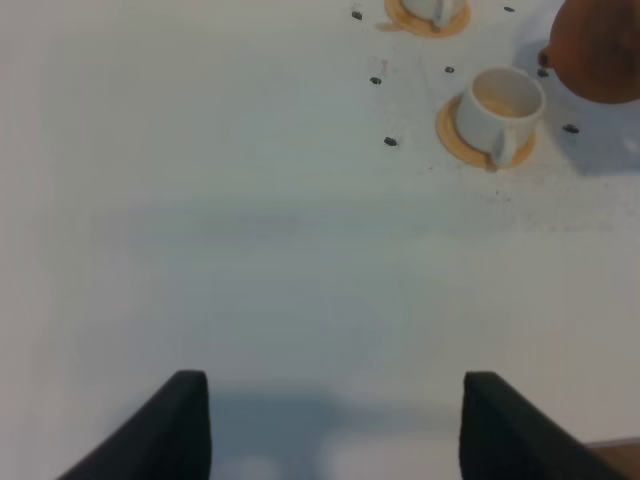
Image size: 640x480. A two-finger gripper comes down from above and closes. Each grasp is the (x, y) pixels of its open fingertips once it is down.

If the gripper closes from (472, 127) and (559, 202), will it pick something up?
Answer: No

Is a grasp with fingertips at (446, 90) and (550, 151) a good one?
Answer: Yes

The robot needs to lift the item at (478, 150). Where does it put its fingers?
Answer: [[457, 91], [534, 162]]

